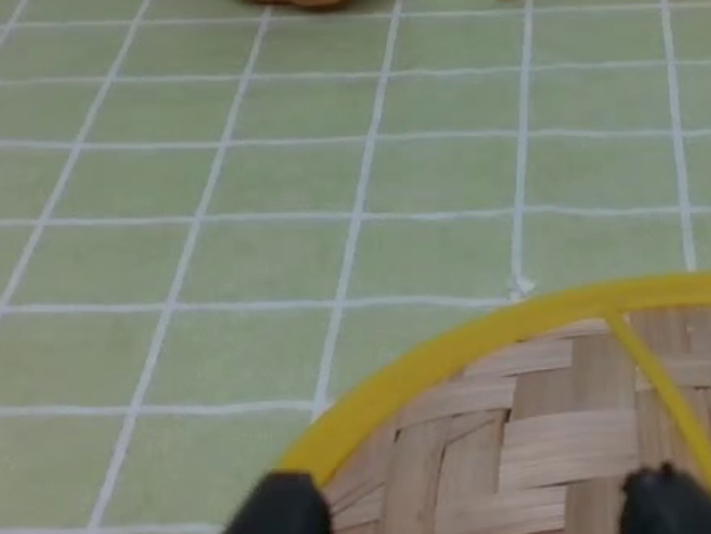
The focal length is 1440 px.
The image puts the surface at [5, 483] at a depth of three hundred fifty-five millimetres.
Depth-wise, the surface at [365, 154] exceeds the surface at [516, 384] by one hundred twenty-five millimetres.
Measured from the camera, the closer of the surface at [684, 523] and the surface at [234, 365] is the surface at [684, 523].
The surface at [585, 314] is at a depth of three hundred forty-five millimetres.
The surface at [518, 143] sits four hundred forty-four millimetres from the camera.
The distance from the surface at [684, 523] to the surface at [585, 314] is two hundred forty-four millimetres.
